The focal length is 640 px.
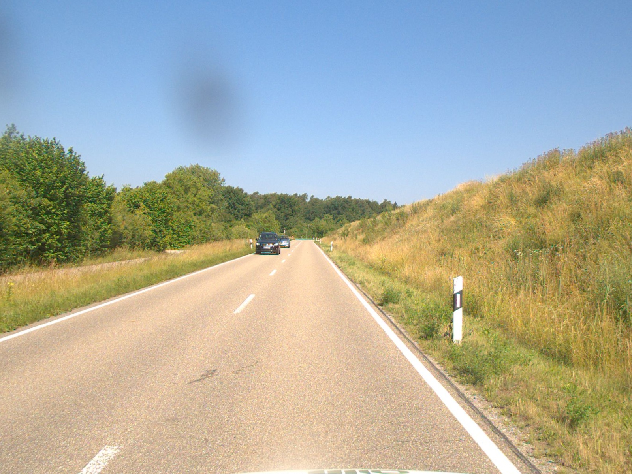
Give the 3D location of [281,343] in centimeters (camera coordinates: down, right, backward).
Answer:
(142, -47, -894)

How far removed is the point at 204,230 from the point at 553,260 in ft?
217

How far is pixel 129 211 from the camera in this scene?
48.2 meters

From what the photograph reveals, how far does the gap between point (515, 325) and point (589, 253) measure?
3.19m

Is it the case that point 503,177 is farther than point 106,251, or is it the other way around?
point 106,251

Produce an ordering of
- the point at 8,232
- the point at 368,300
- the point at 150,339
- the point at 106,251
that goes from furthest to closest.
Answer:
the point at 106,251, the point at 8,232, the point at 368,300, the point at 150,339

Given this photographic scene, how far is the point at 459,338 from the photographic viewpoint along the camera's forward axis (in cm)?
885

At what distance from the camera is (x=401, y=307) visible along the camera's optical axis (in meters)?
13.0

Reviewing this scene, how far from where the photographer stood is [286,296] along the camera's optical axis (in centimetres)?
1569

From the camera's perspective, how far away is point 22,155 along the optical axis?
96.3ft

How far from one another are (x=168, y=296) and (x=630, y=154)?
15.3 m

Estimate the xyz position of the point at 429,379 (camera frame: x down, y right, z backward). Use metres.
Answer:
(1.43, 1.19, -6.69)

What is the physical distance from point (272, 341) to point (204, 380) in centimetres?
261

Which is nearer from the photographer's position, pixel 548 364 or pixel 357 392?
pixel 357 392

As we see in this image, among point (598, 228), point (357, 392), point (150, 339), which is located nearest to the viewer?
point (357, 392)

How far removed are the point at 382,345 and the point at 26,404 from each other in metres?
4.77

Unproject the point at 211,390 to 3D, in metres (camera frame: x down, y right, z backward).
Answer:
(1.43, -1.02, -6.26)

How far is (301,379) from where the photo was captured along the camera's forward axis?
22.1ft

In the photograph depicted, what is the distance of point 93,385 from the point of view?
6.36m

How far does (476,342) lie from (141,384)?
4643 mm

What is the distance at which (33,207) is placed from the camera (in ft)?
95.1

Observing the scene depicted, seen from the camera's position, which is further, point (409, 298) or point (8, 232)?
point (8, 232)

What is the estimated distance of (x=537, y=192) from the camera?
23327 mm
